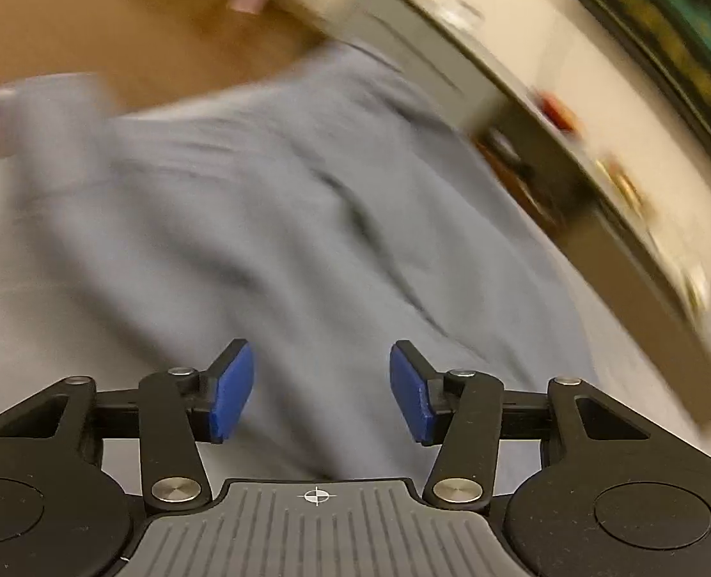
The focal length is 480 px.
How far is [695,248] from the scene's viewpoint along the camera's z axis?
5.185ft

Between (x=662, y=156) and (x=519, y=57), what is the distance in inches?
28.26

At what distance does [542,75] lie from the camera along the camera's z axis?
1.665 meters

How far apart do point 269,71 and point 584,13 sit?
1236mm

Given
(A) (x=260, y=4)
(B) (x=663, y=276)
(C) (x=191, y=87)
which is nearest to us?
(C) (x=191, y=87)

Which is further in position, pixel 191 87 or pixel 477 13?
pixel 477 13

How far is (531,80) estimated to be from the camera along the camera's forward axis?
1.695m

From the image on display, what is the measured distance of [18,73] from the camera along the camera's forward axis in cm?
80.4

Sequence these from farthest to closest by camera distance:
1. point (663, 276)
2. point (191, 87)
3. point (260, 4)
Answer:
point (260, 4) → point (663, 276) → point (191, 87)

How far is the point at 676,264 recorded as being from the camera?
5.302 ft

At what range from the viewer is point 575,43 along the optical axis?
155.0cm

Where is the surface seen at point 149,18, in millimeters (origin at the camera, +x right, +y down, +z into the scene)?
(-639, -841, 1226)

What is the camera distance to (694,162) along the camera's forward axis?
1546 millimetres

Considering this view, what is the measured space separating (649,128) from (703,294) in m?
0.747

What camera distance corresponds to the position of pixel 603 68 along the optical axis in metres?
1.549

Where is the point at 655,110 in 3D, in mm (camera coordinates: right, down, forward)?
(1206, -668, 1533)

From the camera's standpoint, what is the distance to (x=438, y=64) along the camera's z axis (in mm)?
1487

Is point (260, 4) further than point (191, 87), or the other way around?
point (260, 4)

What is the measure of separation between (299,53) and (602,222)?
1293 mm

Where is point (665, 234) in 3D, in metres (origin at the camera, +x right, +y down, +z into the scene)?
(1.266, -0.191, 1.646)

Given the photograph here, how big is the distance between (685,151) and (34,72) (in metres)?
2.205

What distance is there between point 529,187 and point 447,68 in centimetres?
53.0
